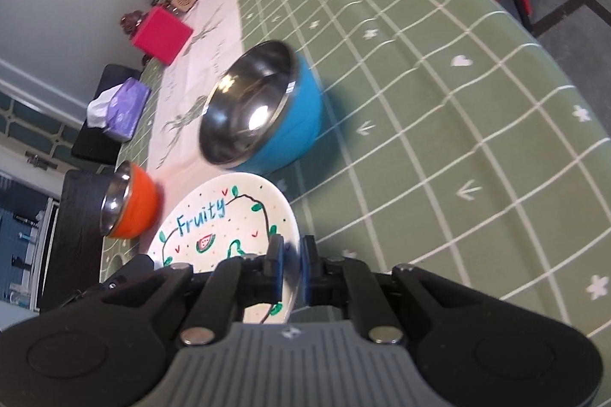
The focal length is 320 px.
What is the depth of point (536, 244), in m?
0.140
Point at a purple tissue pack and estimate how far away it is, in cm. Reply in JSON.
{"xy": [127, 104], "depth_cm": 74.5}
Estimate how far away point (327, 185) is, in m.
0.268
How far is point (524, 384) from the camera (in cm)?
3.4
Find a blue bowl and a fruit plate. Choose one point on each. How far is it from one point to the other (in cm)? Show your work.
Blue bowl: at (249, 100), depth ~ 31.7 cm
Fruit plate: at (229, 216), depth ~ 19.4 cm
Offset across the image ~ 9.8 cm
Depth offset = 31.7 - 19.4 = 12.3 cm
Total distance = sqrt(offset across the image**2 + depth offset**2) = sqrt(9.8**2 + 12.3**2) = 15.7 cm
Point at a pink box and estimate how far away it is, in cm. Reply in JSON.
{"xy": [161, 36], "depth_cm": 71.9}
